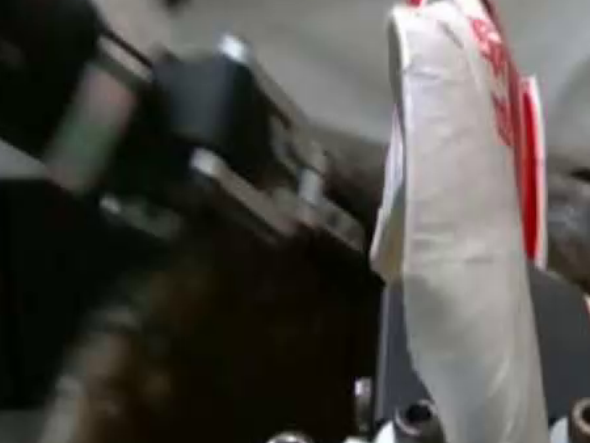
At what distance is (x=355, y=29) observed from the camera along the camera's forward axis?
46.0 centimetres

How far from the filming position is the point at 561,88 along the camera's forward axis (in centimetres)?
49.2

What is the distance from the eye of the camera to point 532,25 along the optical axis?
49.3 cm

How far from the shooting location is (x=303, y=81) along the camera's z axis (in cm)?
46.6

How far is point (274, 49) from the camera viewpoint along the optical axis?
18.17 inches

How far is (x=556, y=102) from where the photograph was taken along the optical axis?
495mm

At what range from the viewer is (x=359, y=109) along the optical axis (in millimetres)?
468
